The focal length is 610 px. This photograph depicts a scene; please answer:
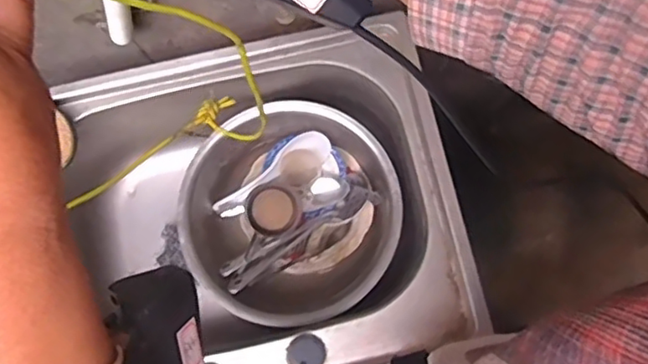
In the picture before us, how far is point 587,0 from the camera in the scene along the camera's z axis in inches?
10.42

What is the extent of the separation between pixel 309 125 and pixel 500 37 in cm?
54.9

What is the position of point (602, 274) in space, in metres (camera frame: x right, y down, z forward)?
(0.643, 0.215, 1.388)

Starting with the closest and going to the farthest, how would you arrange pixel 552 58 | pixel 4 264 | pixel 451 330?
pixel 4 264 < pixel 552 58 < pixel 451 330

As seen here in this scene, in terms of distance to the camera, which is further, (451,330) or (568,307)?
(568,307)

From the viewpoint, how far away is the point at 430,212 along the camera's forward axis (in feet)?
2.277

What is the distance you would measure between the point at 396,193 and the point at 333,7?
0.479 metres

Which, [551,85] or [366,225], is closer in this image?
[551,85]

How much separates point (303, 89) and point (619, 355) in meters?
0.567

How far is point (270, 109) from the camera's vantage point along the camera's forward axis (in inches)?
31.58

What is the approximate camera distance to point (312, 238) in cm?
84.7

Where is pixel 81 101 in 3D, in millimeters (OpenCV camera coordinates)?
(-285, -94, 719)

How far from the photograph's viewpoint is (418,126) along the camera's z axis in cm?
70.1

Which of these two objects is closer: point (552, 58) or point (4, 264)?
point (4, 264)

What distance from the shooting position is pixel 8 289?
196mm

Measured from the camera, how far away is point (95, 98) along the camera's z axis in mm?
725

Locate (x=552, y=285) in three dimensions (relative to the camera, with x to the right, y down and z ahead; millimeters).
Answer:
(538, 244, 1416)

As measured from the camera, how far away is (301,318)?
0.775 metres

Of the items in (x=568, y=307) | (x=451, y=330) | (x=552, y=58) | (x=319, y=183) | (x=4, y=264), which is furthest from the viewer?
(x=568, y=307)

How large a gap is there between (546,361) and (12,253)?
10.25 inches

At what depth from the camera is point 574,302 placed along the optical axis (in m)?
1.401

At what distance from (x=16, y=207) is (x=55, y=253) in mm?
20

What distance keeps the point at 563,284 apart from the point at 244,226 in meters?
0.898
